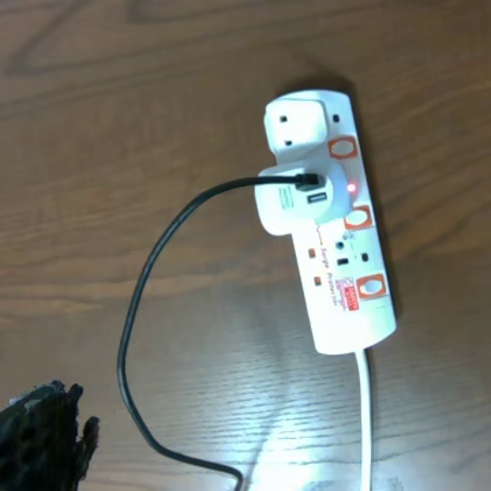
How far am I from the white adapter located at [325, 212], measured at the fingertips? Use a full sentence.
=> The white adapter located at [325, 212] lies roughly 23.8 centimeters from the fingertips.
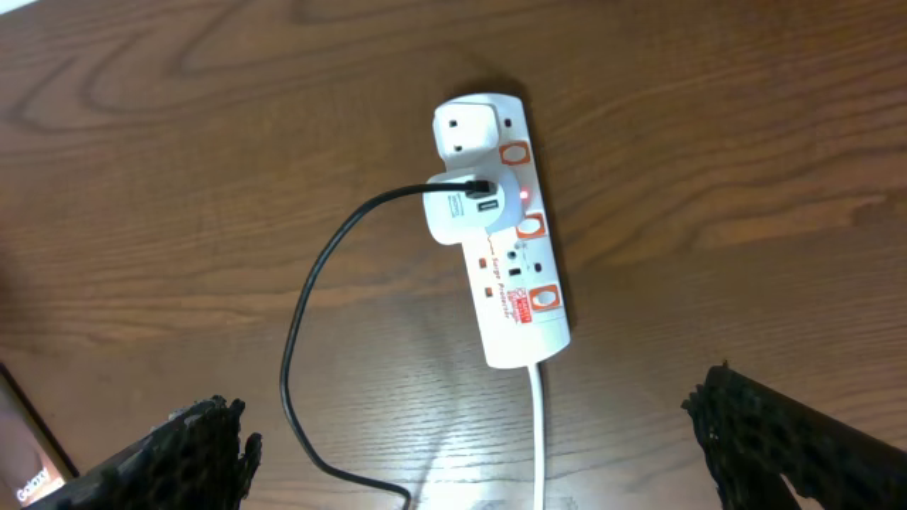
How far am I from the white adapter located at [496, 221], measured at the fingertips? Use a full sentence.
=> The white adapter located at [496, 221] lies roughly 23.8 centimeters from the fingertips.
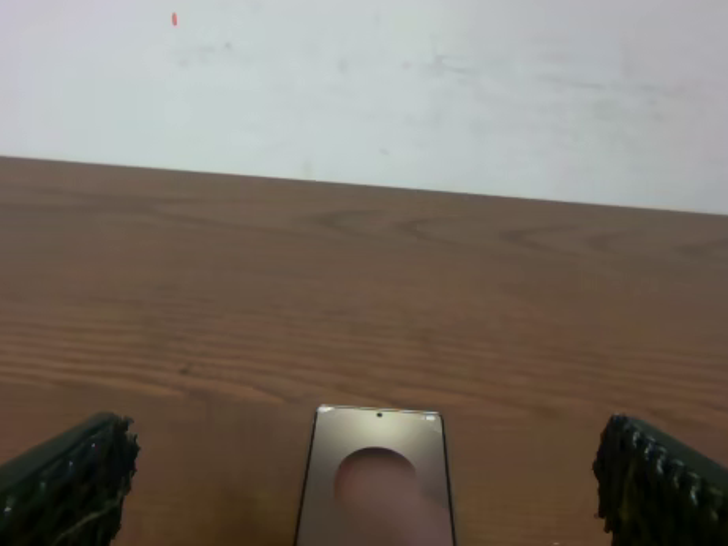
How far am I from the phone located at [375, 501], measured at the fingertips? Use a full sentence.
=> The phone located at [375, 501] lies roughly 19.7 centimeters from the fingertips.
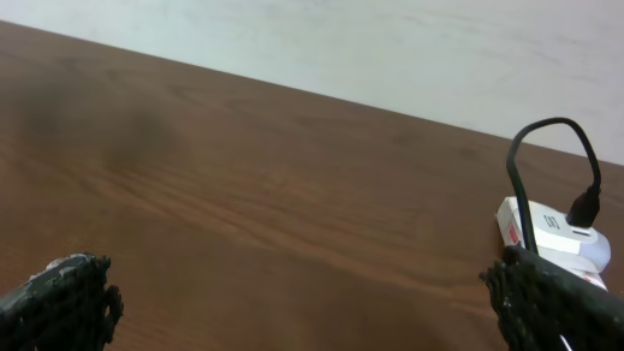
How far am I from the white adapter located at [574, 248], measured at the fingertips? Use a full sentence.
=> The white adapter located at [574, 248] lies roughly 31.3 centimeters from the fingertips.
